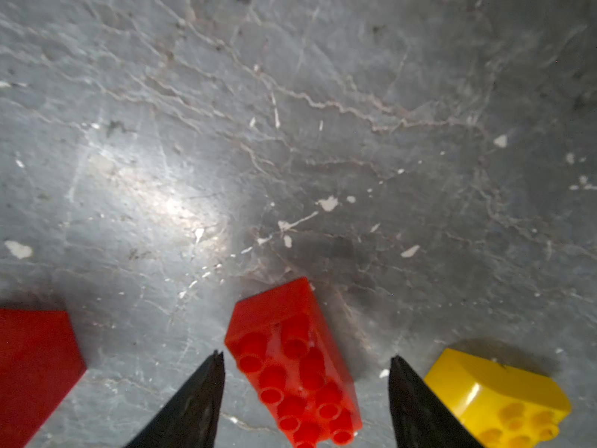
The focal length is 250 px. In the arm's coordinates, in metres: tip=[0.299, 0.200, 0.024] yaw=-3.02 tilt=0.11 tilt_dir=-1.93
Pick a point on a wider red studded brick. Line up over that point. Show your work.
Wider red studded brick: pixel (293, 361)
Spot straight below the gripper: (311, 368)
Offset right in the image ≈ -0.006 m
Offset up in the image ≈ 0.007 m
Image right, in the arm's axes = (cos(yaw), sin(yaw)) = (cos(-3.02), sin(-3.02)) = (-0.993, -0.121)
Image up, in the arm's axes = (-sin(yaw), cos(yaw)) = (0.121, -0.993)
Move = offset right × image right + offset up × image up = -0.006 × (-0.993, -0.121) + 0.007 × (0.121, -0.993) = (0.007, -0.006) m
Goal = tip + move = (0.299, 0.200) + (0.007, -0.006) = (0.306, 0.194) m
Distance to move = √(0.007² + (-0.006)²) = 0.009 m
Lined up to begin with (within 0.02 m)? 0.009 < 0.02, so yes
